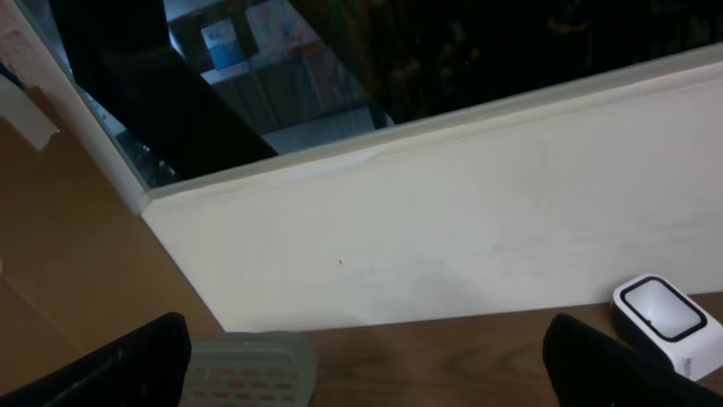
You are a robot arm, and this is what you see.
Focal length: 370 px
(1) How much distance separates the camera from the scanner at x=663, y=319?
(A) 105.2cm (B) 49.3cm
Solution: B
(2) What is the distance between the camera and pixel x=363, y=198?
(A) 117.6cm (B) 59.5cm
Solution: B
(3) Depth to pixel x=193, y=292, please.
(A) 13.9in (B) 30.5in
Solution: B
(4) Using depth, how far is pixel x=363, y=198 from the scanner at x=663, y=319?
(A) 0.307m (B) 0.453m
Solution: B
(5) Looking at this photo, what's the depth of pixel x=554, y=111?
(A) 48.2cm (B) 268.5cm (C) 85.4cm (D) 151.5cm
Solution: A
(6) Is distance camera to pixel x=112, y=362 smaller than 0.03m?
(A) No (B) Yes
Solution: A
